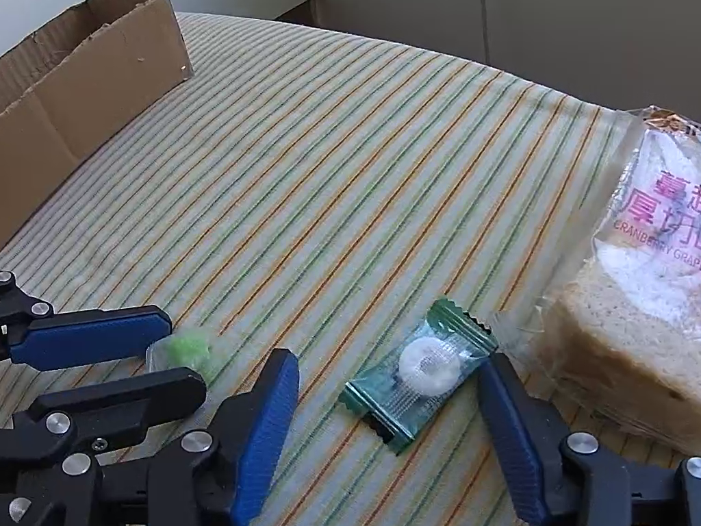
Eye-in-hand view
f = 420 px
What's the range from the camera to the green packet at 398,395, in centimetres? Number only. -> 11.5
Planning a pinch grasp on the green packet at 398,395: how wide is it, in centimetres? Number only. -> 2.2
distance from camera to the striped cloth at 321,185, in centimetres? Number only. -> 17.2
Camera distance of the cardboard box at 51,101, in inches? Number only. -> 6.3
